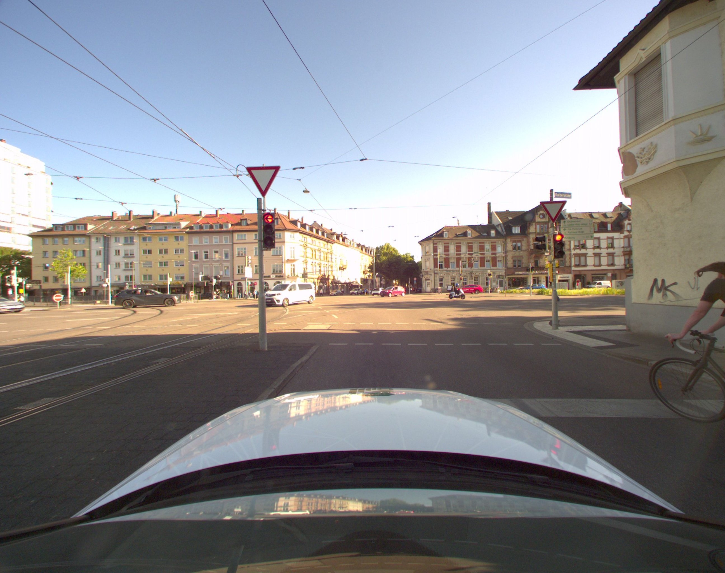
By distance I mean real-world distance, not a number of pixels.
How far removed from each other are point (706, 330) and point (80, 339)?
13.6 metres

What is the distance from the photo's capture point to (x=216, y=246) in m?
58.4

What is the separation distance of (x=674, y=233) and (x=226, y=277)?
64.1 meters

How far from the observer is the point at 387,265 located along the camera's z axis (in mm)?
67083

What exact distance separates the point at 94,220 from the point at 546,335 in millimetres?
90719

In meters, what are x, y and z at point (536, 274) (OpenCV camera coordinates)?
(34.38, -2.18, 55.12)

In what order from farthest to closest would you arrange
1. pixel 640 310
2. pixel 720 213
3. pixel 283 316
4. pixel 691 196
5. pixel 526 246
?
pixel 526 246 → pixel 283 316 → pixel 640 310 → pixel 691 196 → pixel 720 213

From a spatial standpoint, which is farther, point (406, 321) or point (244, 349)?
point (406, 321)

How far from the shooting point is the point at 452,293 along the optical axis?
1069 inches

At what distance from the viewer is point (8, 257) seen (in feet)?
213

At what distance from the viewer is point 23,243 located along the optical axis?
252 feet

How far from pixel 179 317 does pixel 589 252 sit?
7093cm

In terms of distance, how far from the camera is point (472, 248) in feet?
188

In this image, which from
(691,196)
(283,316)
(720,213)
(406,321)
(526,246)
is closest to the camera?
(720,213)

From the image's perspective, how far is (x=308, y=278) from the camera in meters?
63.6

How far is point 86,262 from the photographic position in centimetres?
5870

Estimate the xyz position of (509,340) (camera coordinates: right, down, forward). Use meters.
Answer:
(3.87, 1.49, 7.38)

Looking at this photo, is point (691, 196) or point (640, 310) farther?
point (640, 310)

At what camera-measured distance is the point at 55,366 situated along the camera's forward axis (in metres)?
5.15

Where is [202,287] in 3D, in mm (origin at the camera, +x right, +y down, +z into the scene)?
(-35438, 561, 58361)

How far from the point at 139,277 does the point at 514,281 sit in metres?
81.3

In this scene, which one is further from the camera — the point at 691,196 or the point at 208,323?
the point at 208,323

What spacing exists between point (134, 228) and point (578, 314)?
81284 mm
